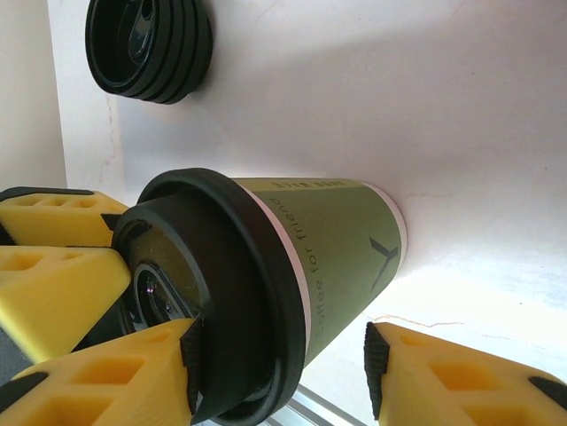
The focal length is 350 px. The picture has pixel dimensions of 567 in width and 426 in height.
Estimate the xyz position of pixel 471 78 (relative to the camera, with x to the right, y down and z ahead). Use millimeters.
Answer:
(82, -58, 148)

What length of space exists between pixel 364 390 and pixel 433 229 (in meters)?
0.111

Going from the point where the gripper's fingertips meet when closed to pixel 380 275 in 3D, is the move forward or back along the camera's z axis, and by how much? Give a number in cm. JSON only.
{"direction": "forward", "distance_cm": 5.3}

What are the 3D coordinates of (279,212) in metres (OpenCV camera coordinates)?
(-0.001, 0.000, 0.105)

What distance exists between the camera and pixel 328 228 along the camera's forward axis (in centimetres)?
11.8

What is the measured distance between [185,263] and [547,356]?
0.152 metres

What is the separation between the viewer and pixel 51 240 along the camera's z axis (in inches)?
5.83

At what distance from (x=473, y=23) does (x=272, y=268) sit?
0.137 m

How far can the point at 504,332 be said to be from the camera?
0.153 meters

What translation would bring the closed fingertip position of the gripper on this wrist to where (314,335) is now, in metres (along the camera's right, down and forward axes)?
(0.008, 0.002, 0.008)

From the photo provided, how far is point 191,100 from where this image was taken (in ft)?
0.952

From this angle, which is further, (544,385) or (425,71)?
(425,71)

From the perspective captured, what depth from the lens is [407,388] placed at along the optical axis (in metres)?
0.068

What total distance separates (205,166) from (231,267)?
21.3cm

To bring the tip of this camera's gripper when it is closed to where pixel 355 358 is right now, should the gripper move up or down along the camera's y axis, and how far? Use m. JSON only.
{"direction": "down", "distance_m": 0.055}

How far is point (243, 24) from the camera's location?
0.780ft

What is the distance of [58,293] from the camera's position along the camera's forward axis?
0.107 m

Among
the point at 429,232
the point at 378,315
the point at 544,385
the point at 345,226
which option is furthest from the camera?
the point at 378,315

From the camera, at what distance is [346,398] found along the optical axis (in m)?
0.221

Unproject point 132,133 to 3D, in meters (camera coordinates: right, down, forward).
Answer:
(-0.162, -0.086, 0.377)

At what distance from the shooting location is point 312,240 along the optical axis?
108 millimetres

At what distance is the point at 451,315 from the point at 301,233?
108 millimetres

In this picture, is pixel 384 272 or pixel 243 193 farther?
pixel 384 272

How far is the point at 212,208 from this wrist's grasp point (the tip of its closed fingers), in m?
0.041

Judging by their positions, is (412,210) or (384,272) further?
(412,210)

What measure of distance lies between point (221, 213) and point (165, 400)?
0.157 ft

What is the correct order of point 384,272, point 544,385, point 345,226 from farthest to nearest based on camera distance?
point 384,272 → point 345,226 → point 544,385
